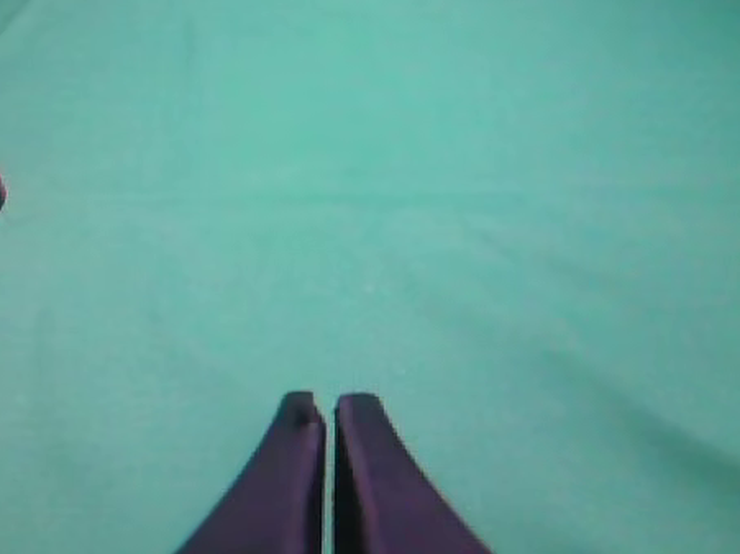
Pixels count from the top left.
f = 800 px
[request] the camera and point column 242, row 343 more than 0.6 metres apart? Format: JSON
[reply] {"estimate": false}
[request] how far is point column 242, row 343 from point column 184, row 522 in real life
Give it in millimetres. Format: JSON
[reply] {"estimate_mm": 77}
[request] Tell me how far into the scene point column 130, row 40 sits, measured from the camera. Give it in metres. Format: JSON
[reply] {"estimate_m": 0.519}
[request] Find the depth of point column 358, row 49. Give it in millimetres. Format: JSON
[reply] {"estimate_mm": 489}
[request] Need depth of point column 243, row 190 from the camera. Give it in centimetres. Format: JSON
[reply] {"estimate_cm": 39.3}
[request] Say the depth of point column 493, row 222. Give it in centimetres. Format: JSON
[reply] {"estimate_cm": 36.6}
